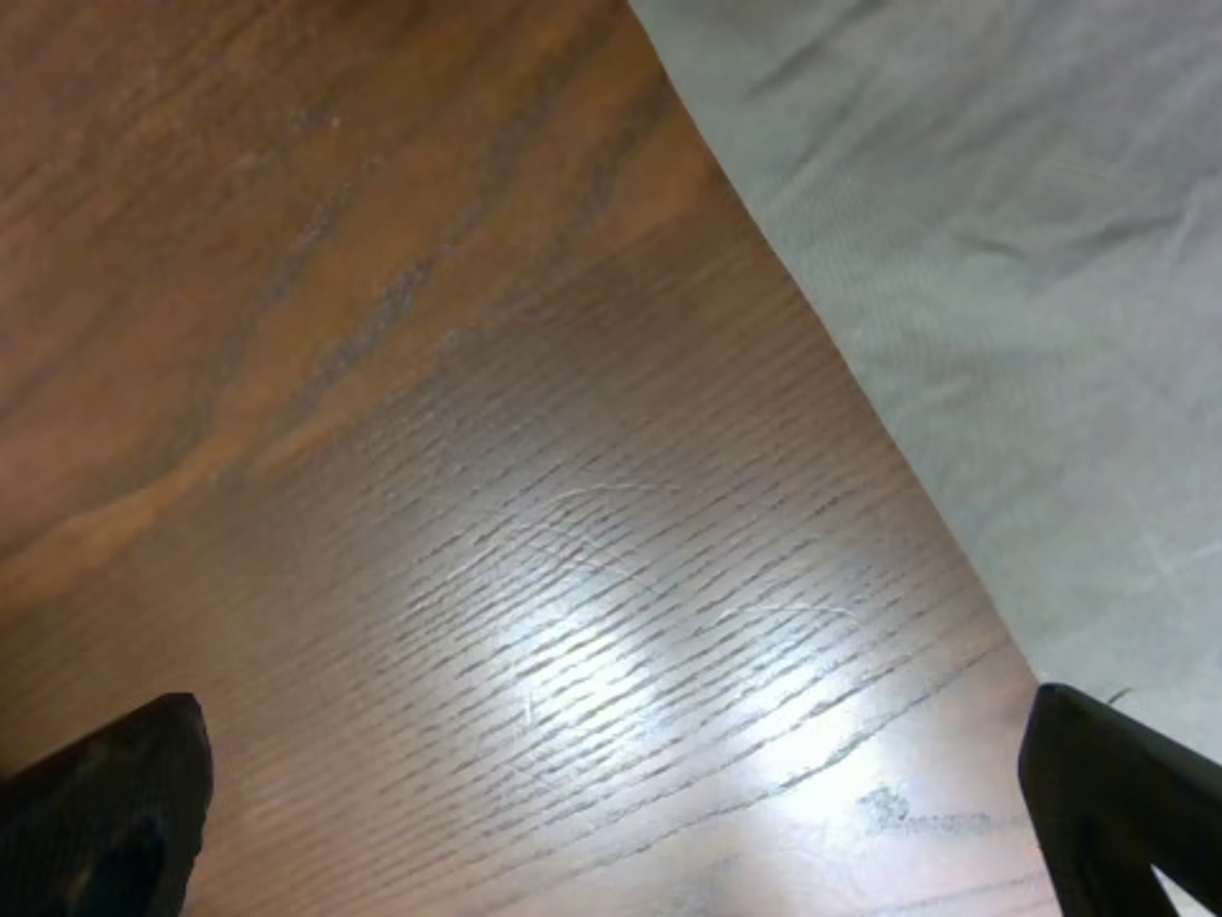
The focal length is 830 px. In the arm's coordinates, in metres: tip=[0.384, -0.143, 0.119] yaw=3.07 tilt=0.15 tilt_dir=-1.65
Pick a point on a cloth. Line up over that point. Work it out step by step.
Cloth: at (1088, 192)
Spot straight below the gripper: (610, 454)
Error right in the image ≈ 0.113 m
Error up in the image ≈ 0.066 m
Image right, in the arm's axes = (cos(yaw), sin(yaw)) = (cos(3.07), sin(3.07)) = (-0.997, 0.072)
Image up, in the arm's axes = (-sin(yaw), cos(yaw)) = (-0.072, -0.997)
Move = error right · image right + error up · image up = 0.113 · (-0.997, 0.072) + 0.066 · (-0.072, -0.997) = (-0.117, -0.058) m
Target = tip + move = (0.384, -0.143) + (-0.117, -0.058) = (0.267, -0.201) m
Length of the move = √((-0.117)² + (-0.058)²) = 0.131 m
Lined up already (within 0.02 m)? 0.131 ≥ 0.02, so no
